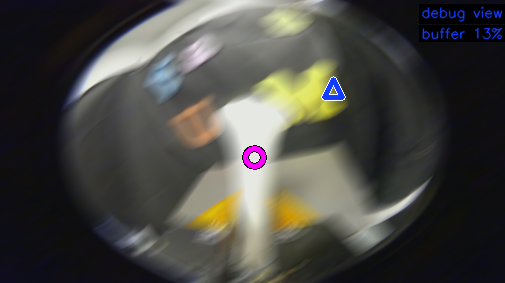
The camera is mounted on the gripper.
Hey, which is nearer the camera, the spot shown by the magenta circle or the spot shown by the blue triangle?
The spot shown by the magenta circle.
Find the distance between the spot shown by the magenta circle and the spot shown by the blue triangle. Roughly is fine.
627 millimeters.
